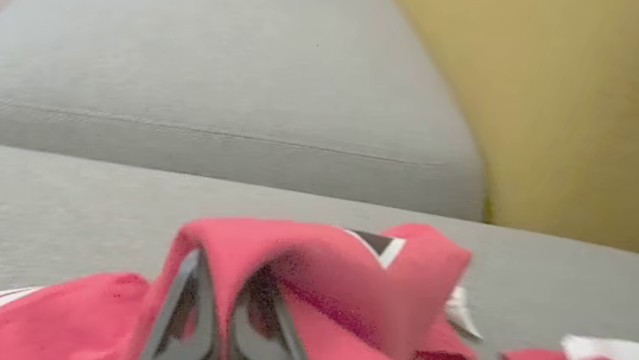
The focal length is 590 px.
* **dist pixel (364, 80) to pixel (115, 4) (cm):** 29.4
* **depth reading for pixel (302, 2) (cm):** 78.8
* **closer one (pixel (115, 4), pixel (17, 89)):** pixel (17, 89)
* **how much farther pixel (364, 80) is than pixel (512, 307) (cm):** 29.3
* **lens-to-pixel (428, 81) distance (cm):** 71.1
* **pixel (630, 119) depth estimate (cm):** 52.0
